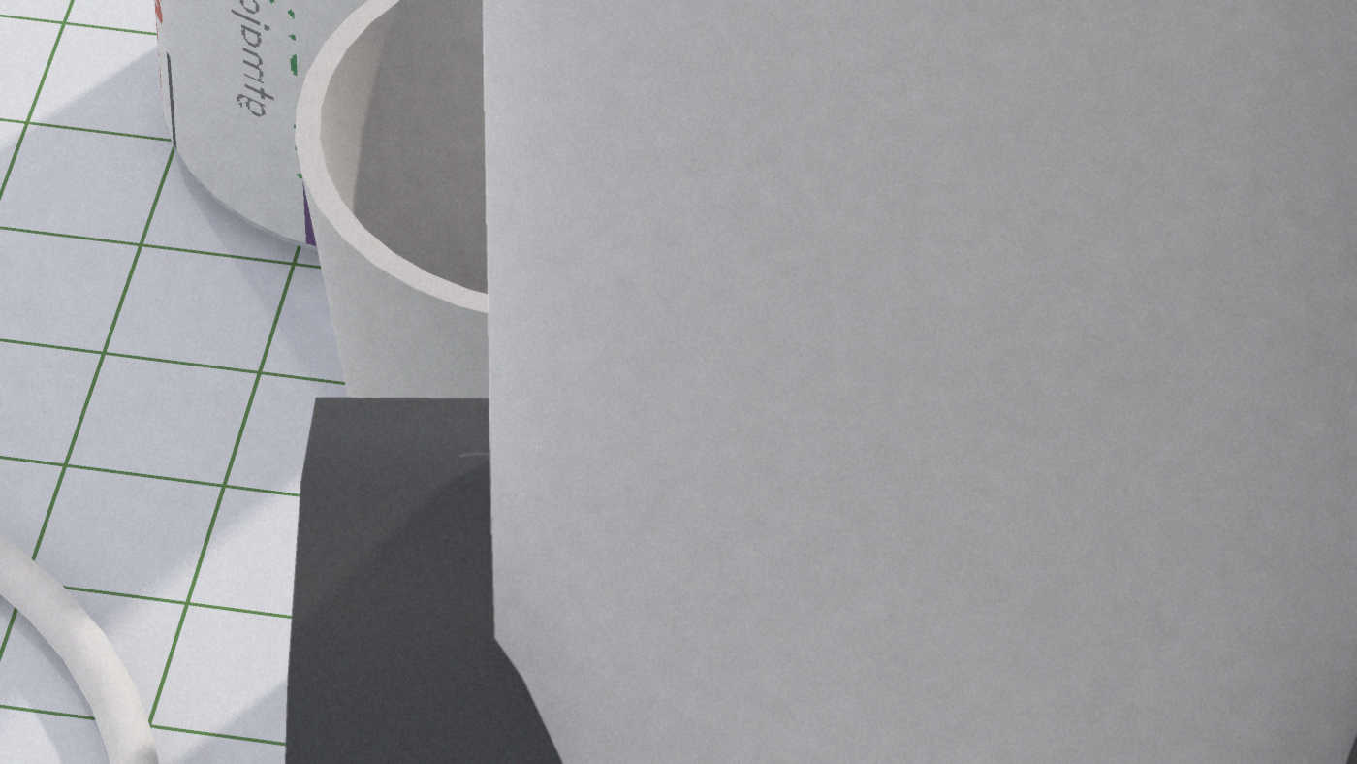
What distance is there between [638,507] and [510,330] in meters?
0.02

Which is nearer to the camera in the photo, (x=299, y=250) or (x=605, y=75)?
(x=605, y=75)

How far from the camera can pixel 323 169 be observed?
68.7cm

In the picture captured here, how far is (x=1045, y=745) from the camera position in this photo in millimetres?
487

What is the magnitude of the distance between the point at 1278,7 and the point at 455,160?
0.30 m

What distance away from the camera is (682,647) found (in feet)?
1.61

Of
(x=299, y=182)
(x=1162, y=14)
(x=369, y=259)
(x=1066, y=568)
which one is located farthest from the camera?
(x=299, y=182)

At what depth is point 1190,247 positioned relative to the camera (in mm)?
455

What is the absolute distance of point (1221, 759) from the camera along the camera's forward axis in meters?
0.50

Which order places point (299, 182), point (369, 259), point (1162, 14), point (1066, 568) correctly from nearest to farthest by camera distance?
point (1162, 14) → point (1066, 568) → point (369, 259) → point (299, 182)

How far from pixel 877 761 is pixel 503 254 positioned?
0.05m

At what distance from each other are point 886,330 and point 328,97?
249 millimetres

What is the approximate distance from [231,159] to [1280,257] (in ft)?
1.18

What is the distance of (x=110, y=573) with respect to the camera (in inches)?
30.23

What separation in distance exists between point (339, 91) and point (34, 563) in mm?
94

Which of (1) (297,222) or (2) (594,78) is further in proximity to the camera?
(1) (297,222)

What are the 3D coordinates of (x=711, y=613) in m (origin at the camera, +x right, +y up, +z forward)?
(0.003, -0.019, 0.485)

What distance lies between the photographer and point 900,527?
0.47m

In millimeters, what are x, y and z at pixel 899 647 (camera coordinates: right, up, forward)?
(18, -22, 480)

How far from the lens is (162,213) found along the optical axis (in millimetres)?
817

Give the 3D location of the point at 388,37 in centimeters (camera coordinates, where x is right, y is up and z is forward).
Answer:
(-3.6, 4.2, 71.0)

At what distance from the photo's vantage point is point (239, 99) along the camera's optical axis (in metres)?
0.79
